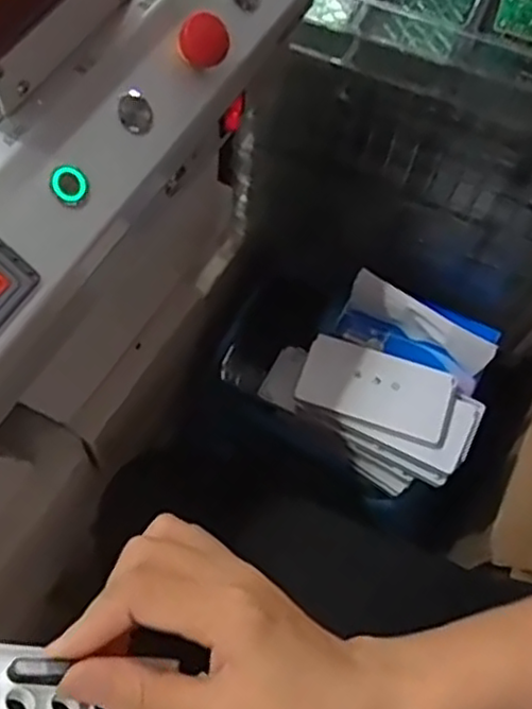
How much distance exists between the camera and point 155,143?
0.400 metres

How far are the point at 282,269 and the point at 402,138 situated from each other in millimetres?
240

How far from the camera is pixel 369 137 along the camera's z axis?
0.636 metres

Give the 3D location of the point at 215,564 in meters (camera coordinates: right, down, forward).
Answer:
(-0.022, 0.090, 0.312)

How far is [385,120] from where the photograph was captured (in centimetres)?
61.3

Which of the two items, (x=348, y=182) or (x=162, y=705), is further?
(x=348, y=182)

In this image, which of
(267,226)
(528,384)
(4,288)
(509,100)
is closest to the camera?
(4,288)

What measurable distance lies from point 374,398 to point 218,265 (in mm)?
277

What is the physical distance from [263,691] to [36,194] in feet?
0.829

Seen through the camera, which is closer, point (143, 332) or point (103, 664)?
point (103, 664)

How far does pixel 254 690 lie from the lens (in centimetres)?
28.7

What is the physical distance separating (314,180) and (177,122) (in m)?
0.312

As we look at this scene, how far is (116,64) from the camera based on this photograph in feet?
1.280

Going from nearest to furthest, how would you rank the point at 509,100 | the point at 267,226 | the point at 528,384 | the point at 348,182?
the point at 509,100, the point at 348,182, the point at 267,226, the point at 528,384

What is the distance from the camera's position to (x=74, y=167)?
0.368 m

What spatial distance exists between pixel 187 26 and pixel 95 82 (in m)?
0.063

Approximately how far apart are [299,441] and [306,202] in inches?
9.70

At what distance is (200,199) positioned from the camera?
739 mm

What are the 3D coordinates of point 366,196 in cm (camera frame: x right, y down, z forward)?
(9.6, -15.1, 69.4)

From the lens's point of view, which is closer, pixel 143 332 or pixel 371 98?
pixel 371 98

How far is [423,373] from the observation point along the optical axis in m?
0.684

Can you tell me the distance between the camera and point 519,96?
1.789 feet

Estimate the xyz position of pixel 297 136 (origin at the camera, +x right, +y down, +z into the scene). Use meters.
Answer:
(0.029, -0.202, 0.668)
